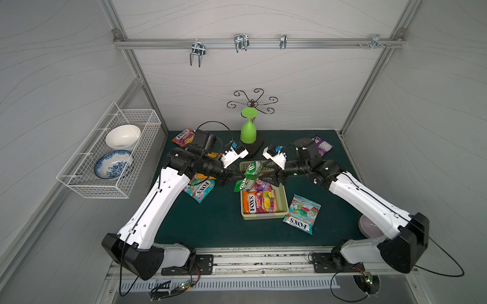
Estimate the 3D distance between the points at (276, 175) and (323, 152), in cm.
61.4
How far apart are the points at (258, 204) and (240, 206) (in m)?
0.108
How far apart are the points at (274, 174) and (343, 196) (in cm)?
21.8
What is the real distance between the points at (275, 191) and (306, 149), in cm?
45.0
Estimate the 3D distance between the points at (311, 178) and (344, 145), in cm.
79.6
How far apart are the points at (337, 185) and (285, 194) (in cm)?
38.2
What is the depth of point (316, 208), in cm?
88.9
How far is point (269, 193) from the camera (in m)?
0.923
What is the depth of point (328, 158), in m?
1.150
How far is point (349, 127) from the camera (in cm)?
123.0
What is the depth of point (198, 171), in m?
0.498
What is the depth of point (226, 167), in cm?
58.5
